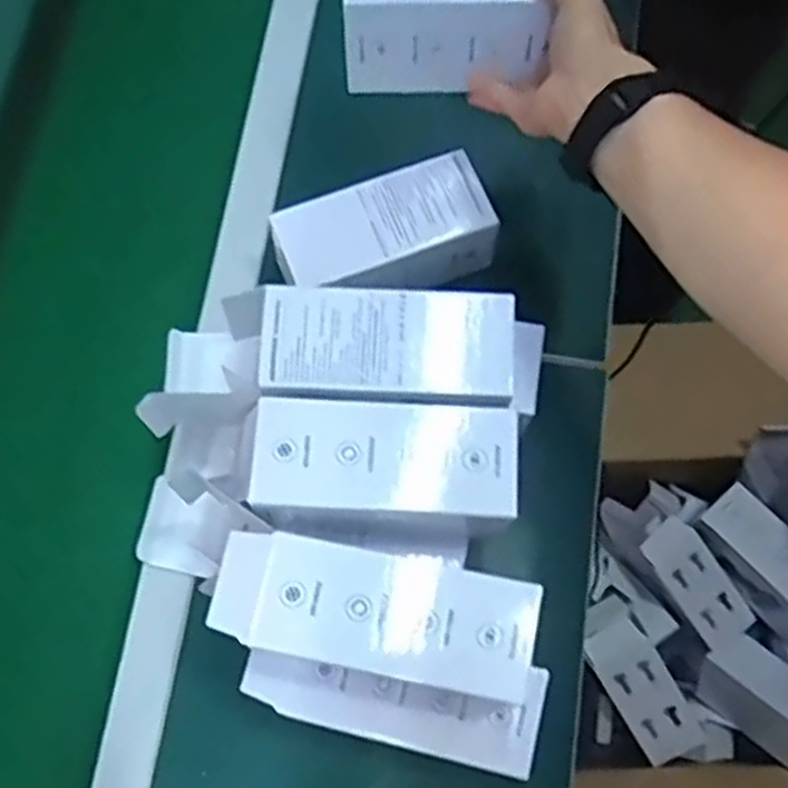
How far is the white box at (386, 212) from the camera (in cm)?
65.8
